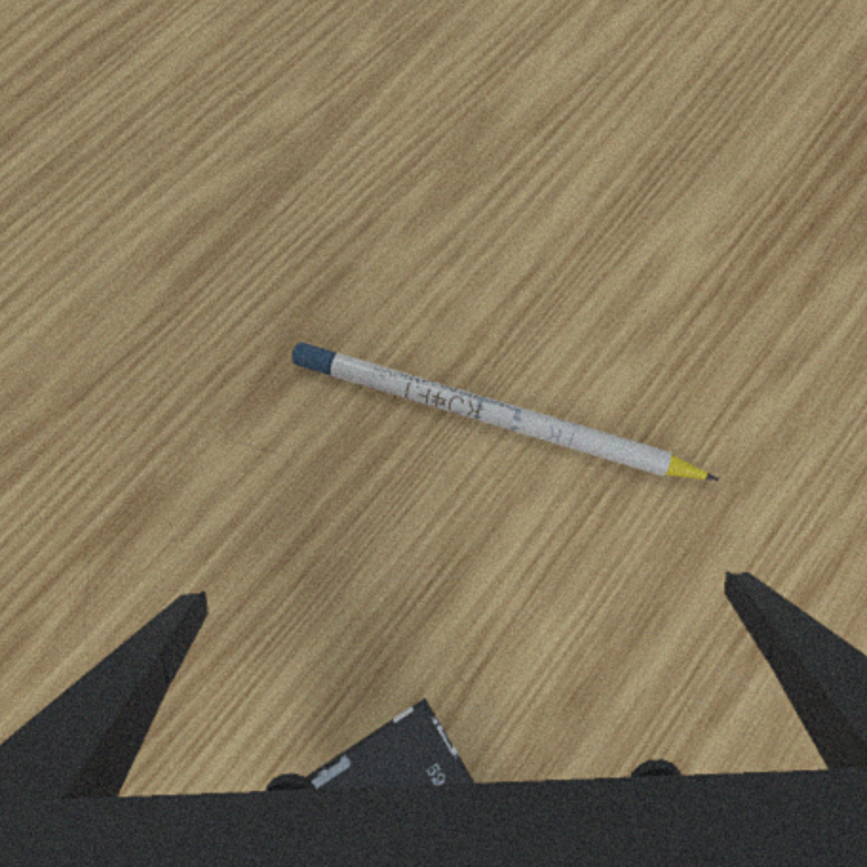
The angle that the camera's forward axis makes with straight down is 21 degrees.
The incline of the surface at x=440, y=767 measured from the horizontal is 0 degrees.
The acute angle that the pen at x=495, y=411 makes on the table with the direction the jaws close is 20 degrees.
